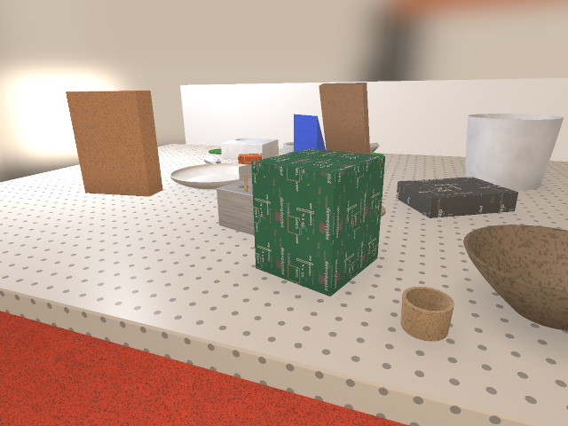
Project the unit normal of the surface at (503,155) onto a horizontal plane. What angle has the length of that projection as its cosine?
6 degrees

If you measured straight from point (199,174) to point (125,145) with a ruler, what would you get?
0.20 metres

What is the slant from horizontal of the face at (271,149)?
90 degrees

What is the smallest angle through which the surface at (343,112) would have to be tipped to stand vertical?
14 degrees

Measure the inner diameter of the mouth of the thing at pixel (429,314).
0.03 metres

